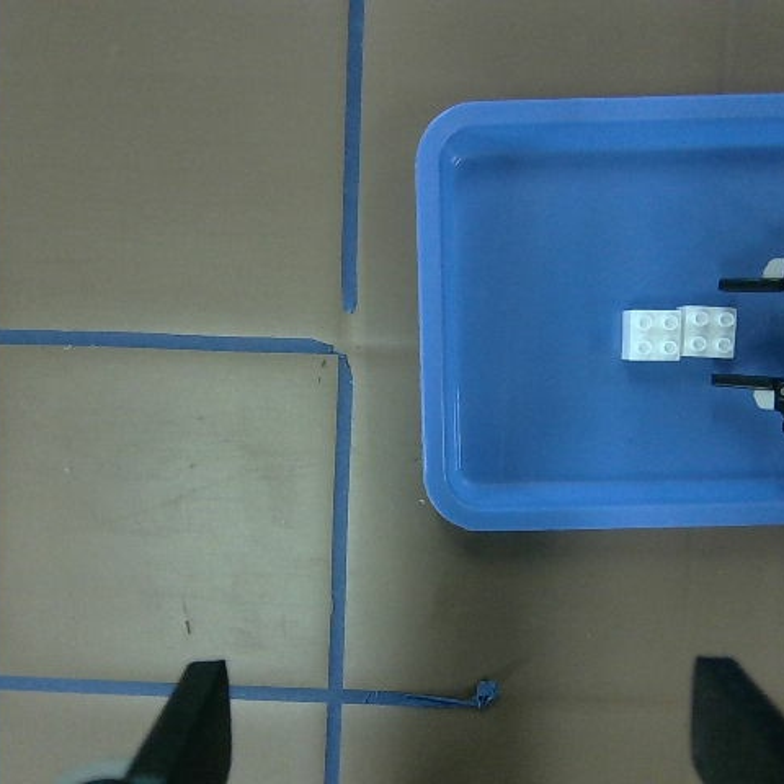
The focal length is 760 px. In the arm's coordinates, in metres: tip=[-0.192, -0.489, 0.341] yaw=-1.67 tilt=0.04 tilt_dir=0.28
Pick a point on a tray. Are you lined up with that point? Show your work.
Tray: pixel (567, 213)
Spot straight below the gripper: (434, 452)
Error right in the image ≈ 0.088 m
Error up in the image ≈ 0.152 m
Image right, in the arm's axes = (cos(yaw), sin(yaw)) = (cos(-1.67), sin(-1.67)) = (-0.099, -0.995)
Image up, in the arm's axes = (-sin(yaw), cos(yaw)) = (0.995, -0.099)
Move = error right × image right + error up × image up = 0.088 × (-0.099, -0.995) + 0.152 × (0.995, -0.099) = (0.143, -0.103) m
Target = tip + move = (-0.192, -0.489) + (0.143, -0.103) = (-0.049, -0.592) m
Length of the move = √(0.143² + (-0.103)²) = 0.176 m
Lined up (within 0.02 m)? 0.176 ≥ 0.02, so no
